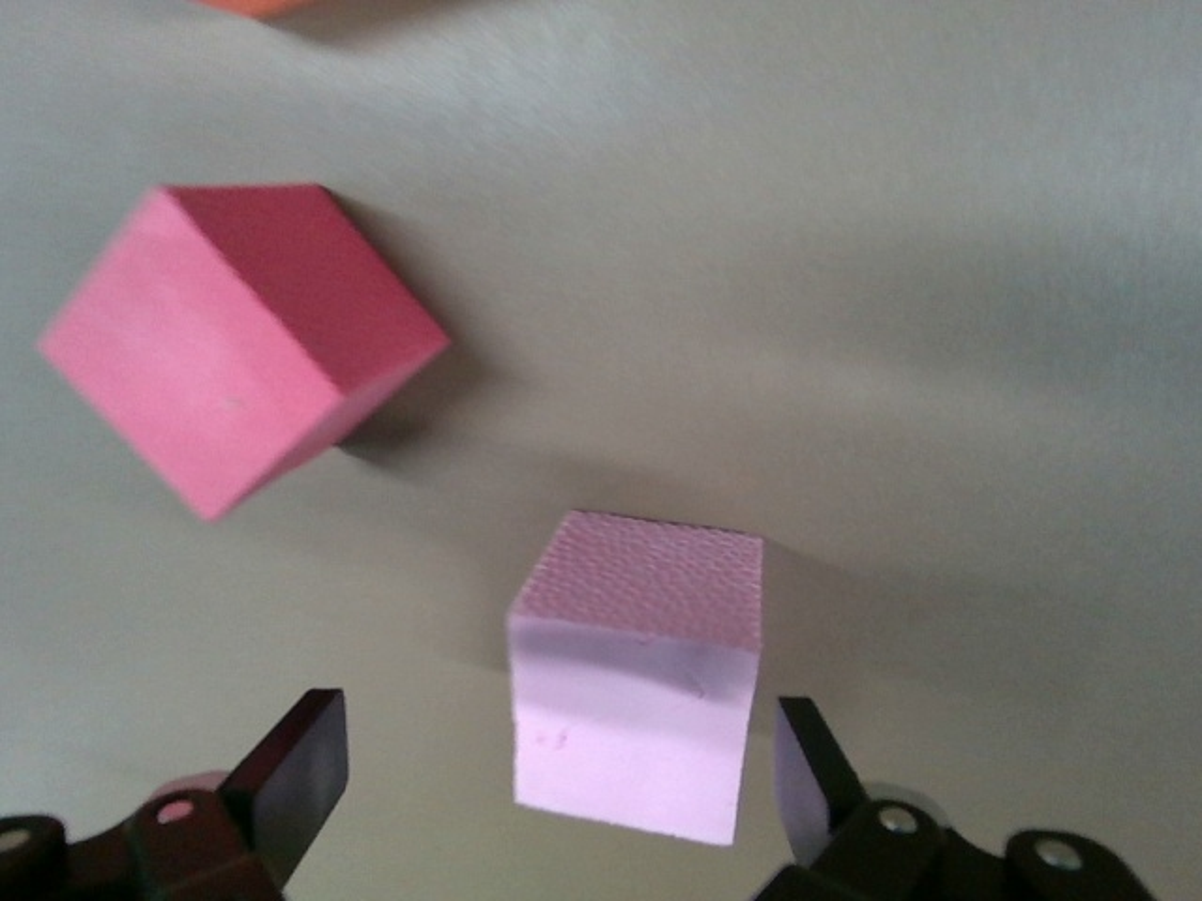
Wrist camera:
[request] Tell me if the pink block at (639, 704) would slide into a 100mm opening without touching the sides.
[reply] yes
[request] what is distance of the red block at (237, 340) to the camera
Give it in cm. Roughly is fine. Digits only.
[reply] 17
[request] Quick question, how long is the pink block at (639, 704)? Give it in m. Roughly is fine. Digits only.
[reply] 0.08
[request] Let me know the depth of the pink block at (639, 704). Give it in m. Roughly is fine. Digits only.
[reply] 0.18
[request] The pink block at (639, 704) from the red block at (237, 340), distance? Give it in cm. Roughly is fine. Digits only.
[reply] 13
